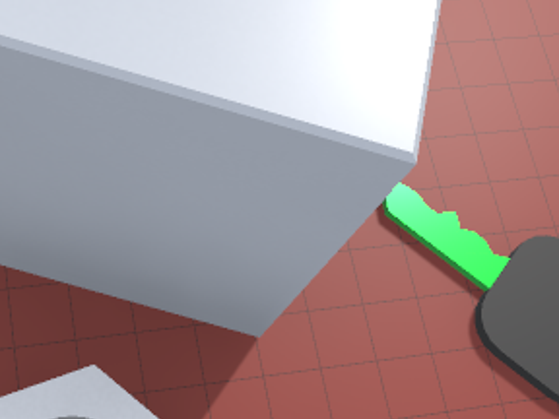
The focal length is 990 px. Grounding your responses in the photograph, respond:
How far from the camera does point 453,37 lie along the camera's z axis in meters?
0.209

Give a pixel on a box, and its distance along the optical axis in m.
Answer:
(173, 4), 0.107 m

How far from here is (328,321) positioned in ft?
0.588

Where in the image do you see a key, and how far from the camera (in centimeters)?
(536, 303), 18.7 centimeters

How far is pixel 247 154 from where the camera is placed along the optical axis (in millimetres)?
113

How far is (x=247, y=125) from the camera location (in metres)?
0.107
